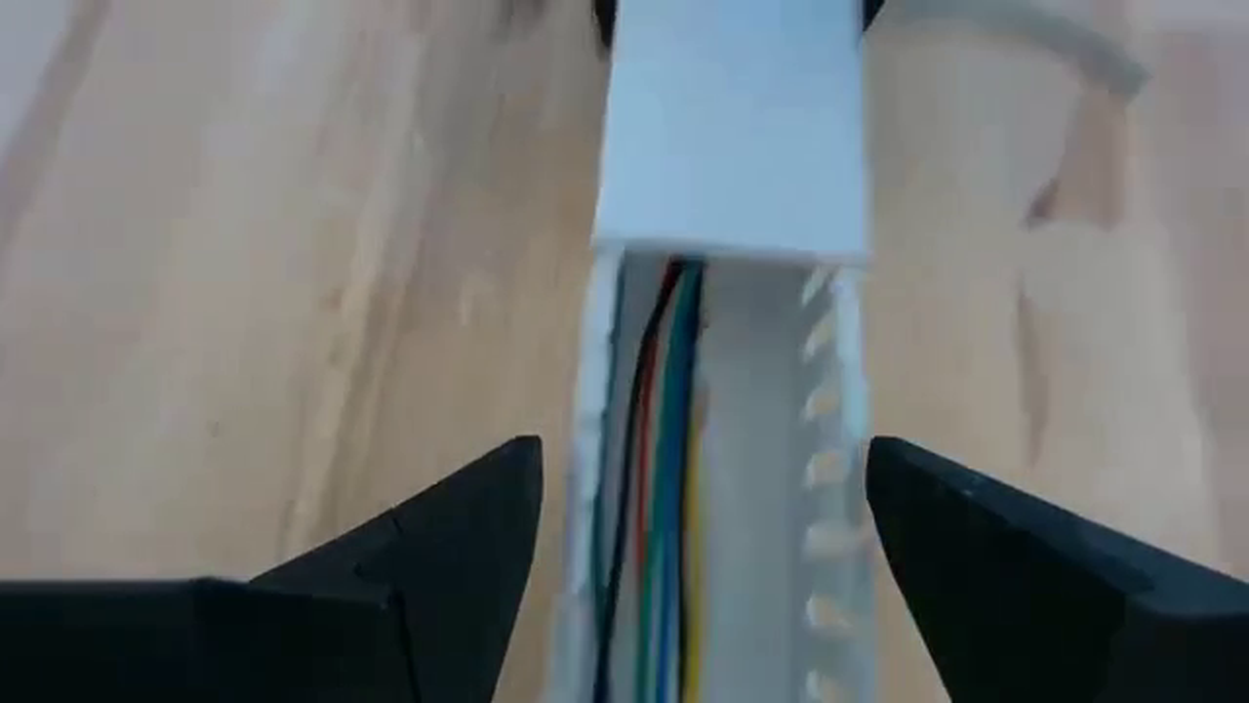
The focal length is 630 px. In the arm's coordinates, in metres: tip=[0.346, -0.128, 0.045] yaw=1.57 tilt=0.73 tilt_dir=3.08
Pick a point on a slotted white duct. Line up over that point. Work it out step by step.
Slotted white duct: pixel (726, 469)
Where the gripper would land: (659, 514)
Error right in the image ≈ 0.016 m
Error up in the image ≈ 0.010 m
Image right, in the arm's axes = (cos(yaw), sin(yaw)) = (cos(1.57), sin(1.57)) = (0.001, 1.000)
Image up, in the arm's axes = (-sin(yaw), cos(yaw)) = (-1.000, 0.001)
Move = error right × image right + error up × image up = 0.016 × (0.001, 1.000) + 0.010 × (-1.000, 0.001) = (-0.010, 0.016) m
New position = tip + move = (0.346, -0.128) + (-0.010, 0.016) = (0.336, -0.112) m
Distance to move = √((-0.010)² + 0.016²) = 0.019 m
Lined up to begin with (within 0.02 m)? 0.019 < 0.02, so yes
